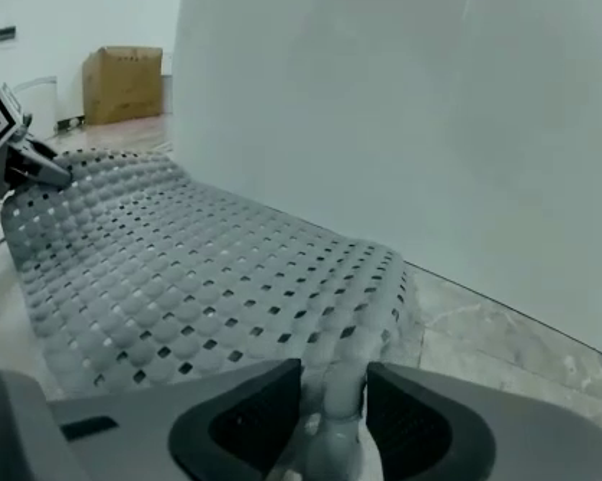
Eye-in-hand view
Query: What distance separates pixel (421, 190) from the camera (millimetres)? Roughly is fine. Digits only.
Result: 265
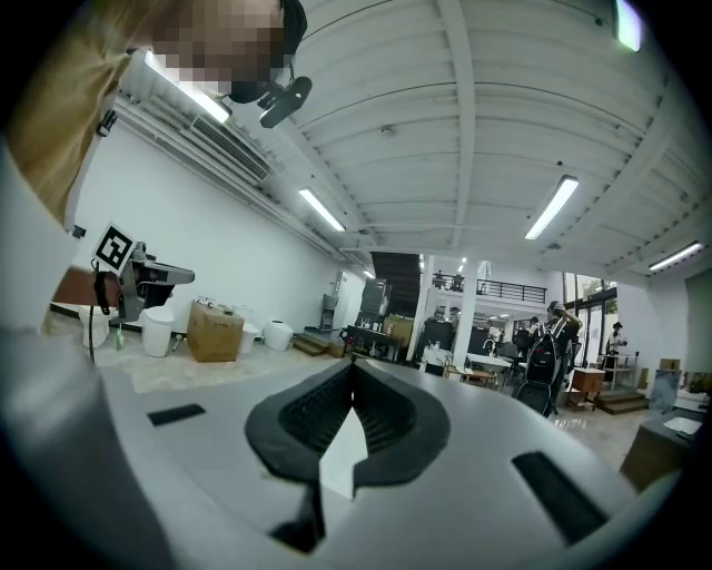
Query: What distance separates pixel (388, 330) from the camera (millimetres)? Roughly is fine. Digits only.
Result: 3060
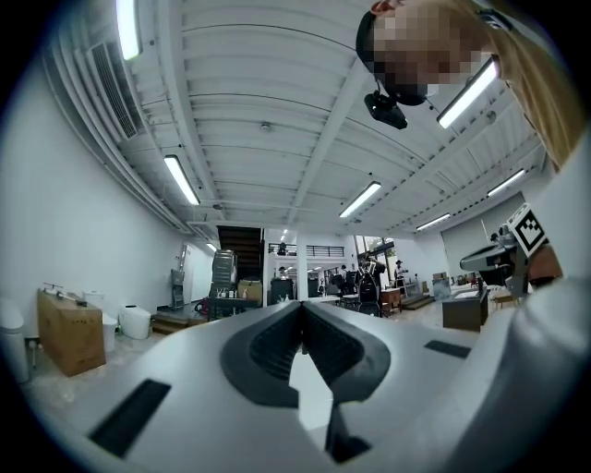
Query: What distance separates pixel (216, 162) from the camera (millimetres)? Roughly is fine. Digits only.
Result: 1788
